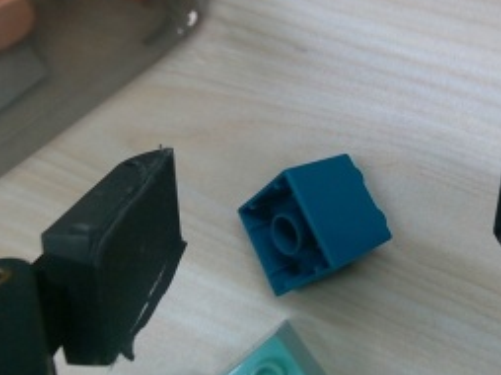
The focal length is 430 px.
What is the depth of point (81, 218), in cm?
6.7
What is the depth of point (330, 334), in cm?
14.2
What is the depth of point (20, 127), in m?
0.169
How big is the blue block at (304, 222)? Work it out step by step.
True span ≈ 4.1 cm
Edge pixels: (255, 248), (367, 191)
Span in pixels = sqrt((367 - 255)^2 + (248 - 191)^2) = 126 px
